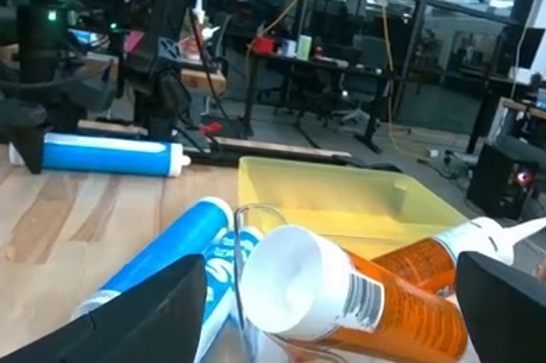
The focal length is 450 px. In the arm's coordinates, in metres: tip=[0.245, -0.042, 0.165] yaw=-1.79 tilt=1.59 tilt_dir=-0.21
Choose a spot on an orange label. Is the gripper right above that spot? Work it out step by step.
Orange label: pixel (416, 337)
Where the gripper would land: below the picture
Gap right in the picture ≈ 0.063 m
Gap up in the picture ≈ 0.095 m
Picture right, in the arm's axes = (cos(yaw), sin(yaw)) = (cos(-1.79), sin(-1.79)) = (-0.217, -0.976)
Picture up, in the arm's axes = (-sin(yaw), cos(yaw)) = (0.976, -0.217)
Move = gap right × picture right + gap up × picture up = 0.063 × (-0.217, -0.976) + 0.095 × (0.976, -0.217) = (0.079, -0.082) m
Target = tip + move = (0.245, -0.042) + (0.079, -0.082) = (0.324, -0.124) m
Distance to move = √(0.079² + (-0.082)²) = 0.114 m
Lined up (within 0.02 m)? 0.114 ≥ 0.02, so no
